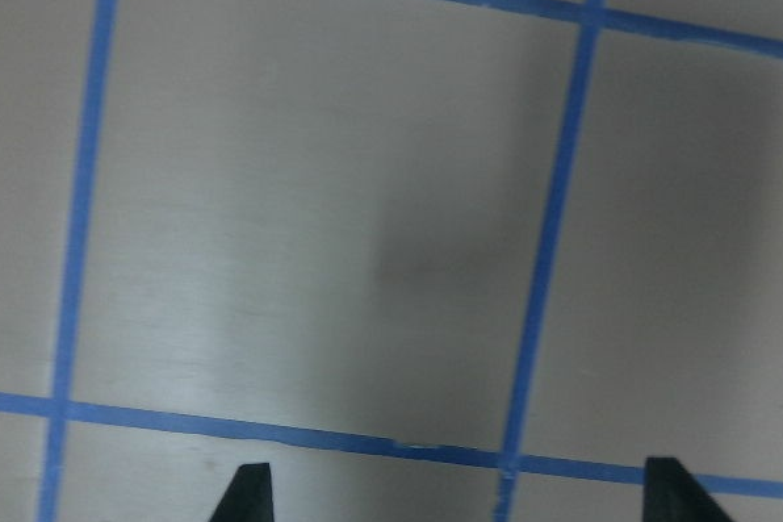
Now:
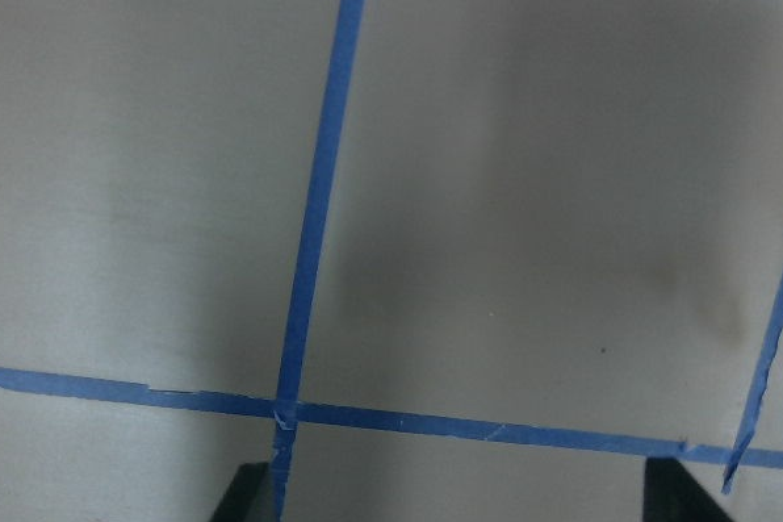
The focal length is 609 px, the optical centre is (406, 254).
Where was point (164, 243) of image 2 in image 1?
[361, 314]
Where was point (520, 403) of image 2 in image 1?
[658, 449]
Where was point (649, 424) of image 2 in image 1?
[772, 468]
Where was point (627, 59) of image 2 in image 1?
[746, 151]
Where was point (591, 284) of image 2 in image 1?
[719, 344]
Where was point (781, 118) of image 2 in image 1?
out of view
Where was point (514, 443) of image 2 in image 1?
hidden
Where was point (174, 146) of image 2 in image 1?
[372, 233]
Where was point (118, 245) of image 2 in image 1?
[324, 315]
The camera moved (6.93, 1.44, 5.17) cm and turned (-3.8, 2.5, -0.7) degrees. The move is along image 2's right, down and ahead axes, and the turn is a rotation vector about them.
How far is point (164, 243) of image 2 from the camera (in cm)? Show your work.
In image 1: (361, 314)
Lens distortion: small
Without the rotation = (361, 314) rotated by (3.8, -2.5, 0.7) degrees = (334, 273)
Disparity in x = 334 - 164 = 170 px
Pixels from centre = 334 - 406 = -72 px
Depth = (focal length × move right - pixels from centre × move ahead) / disparity = (609 × 6.93 - (-72) × 5.17) / 170 = (4220.37 - (-372.24)) / 170 = 4592.61 / 170 = 27.0 cm
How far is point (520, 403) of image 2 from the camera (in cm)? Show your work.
In image 1: (658, 449)
Lens distortion: small
Without the rotation = (658, 449) rotated by (3.8, -2.5, 0.7) degrees = (621, 405)
Disparity in x = 621 - 520 = 101 px
Pixels from centre = 621 - 406 = 215 px
Depth = (focal length × move right - pixels from centre × move ahead) / disparity = (609 × 6.93 - 215 × 5.17) / 101 = (4220.37 - 1111.55) / 101 = 3108.82 / 101 = 30.8 cm
